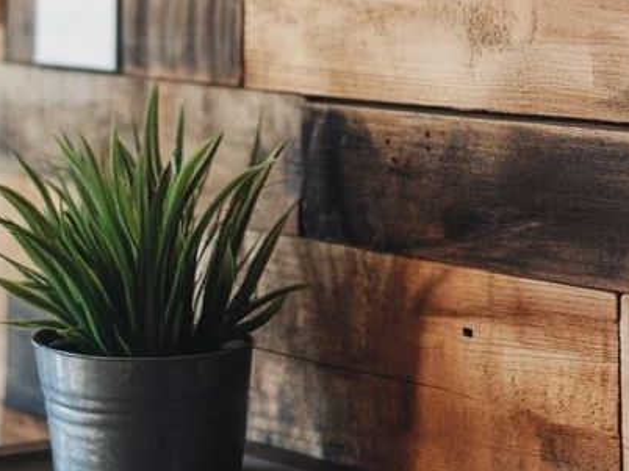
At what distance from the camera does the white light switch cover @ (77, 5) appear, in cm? Depth: 255.0 centimeters.
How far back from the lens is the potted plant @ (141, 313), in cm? 216.7 centimeters, roughly.
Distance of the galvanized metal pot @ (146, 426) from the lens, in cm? Close to 211.1 centimeters.
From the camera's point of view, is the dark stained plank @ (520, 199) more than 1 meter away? yes
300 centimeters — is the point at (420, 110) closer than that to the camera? yes
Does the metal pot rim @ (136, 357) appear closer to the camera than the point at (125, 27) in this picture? yes
